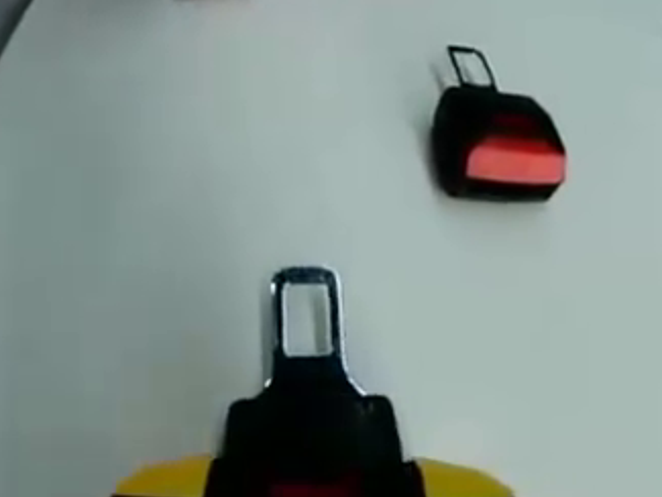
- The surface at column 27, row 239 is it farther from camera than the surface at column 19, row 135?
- No
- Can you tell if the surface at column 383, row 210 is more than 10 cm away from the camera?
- Yes
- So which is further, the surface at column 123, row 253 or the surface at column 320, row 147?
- The surface at column 320, row 147
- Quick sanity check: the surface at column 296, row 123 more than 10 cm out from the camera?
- Yes
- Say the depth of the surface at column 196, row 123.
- ~17.8 cm
